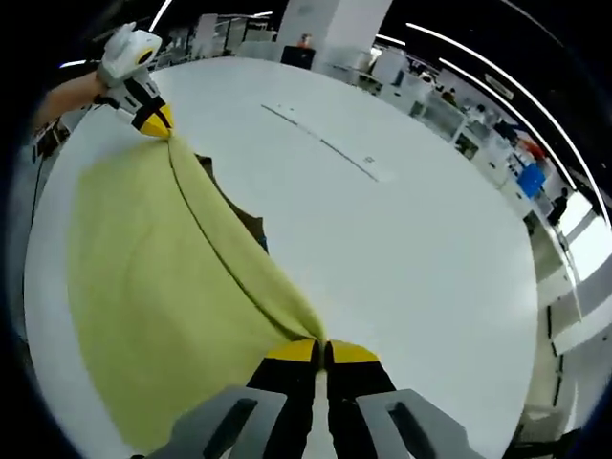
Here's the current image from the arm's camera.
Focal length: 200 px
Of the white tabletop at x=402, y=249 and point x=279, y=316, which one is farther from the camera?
The white tabletop at x=402, y=249, by depth.
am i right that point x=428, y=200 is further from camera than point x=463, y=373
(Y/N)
Y
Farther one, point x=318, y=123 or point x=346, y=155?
Point x=318, y=123, I'd say.
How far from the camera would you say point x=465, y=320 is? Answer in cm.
Approximately 16.7 centimetres.
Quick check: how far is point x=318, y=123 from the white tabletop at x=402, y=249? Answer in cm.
The distance is about 27.5 centimetres.
